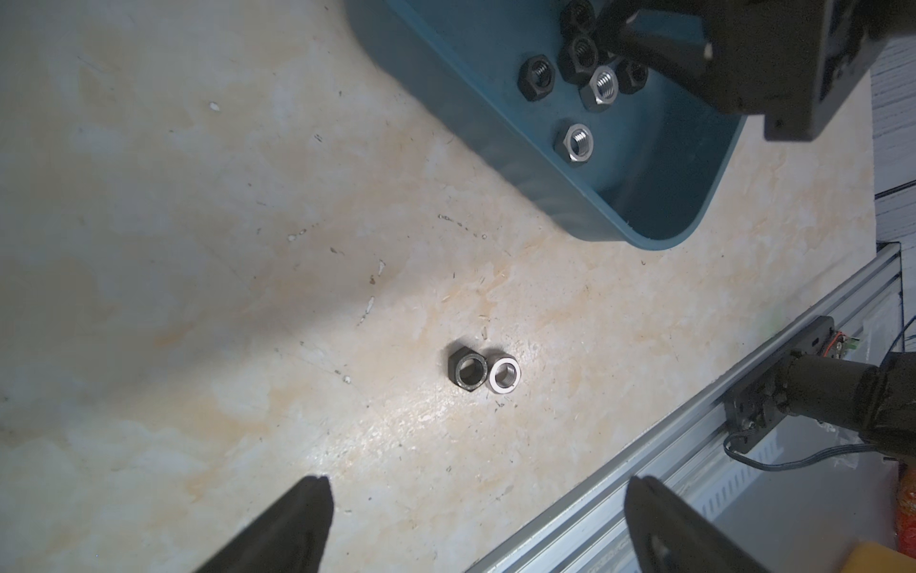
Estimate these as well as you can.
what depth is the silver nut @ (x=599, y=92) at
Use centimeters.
Estimated at 23.2 cm.

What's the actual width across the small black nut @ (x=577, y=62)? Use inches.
1.0 in, roughly.

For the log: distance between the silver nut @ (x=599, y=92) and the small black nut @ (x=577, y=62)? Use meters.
Best guess: 0.032 m.

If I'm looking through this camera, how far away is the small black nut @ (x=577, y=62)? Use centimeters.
The small black nut @ (x=577, y=62) sits about 21.1 cm away.

